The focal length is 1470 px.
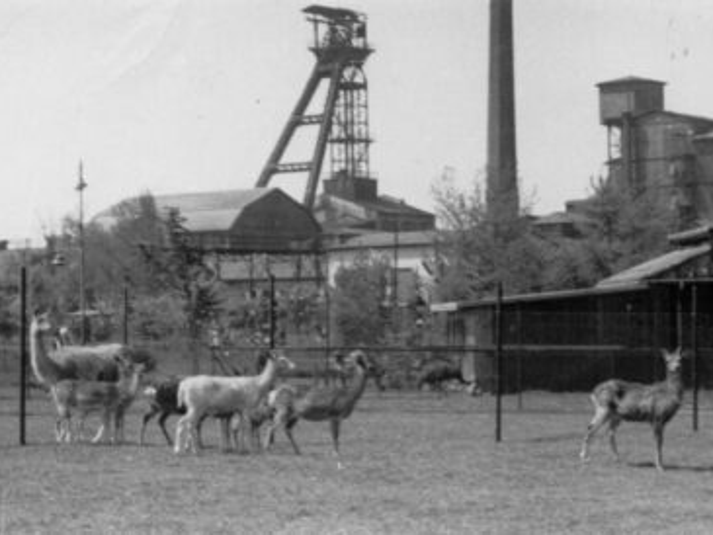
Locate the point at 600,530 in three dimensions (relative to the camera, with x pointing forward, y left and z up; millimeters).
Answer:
(13480, -2227, -2397)

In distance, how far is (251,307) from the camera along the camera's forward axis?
246ft

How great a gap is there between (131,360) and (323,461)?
243 inches

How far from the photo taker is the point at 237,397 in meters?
20.6

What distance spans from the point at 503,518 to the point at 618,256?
58660mm

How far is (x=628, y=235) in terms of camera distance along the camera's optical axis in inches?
2889

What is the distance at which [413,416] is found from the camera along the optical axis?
32747 mm

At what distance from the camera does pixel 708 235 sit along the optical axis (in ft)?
155

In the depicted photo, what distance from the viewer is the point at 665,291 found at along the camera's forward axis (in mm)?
45082

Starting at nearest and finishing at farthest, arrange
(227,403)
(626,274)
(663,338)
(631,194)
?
(227,403) < (663,338) < (626,274) < (631,194)

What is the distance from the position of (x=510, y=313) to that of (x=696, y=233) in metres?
7.95

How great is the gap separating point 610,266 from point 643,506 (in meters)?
56.3

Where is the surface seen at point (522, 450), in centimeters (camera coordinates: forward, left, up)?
(2242, -252, -277)

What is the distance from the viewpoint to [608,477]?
18.2 m

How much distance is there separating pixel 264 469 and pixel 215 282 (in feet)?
172

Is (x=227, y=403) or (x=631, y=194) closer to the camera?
(x=227, y=403)

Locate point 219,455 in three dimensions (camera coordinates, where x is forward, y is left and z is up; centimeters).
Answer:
(2013, 187, -258)

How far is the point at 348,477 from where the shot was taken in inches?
695

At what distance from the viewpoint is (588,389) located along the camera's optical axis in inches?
1786

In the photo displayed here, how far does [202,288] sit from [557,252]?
17.2 m

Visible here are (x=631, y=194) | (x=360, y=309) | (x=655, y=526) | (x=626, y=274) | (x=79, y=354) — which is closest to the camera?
(x=655, y=526)

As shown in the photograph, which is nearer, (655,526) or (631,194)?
(655,526)

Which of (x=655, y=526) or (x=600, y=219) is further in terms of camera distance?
(x=600, y=219)
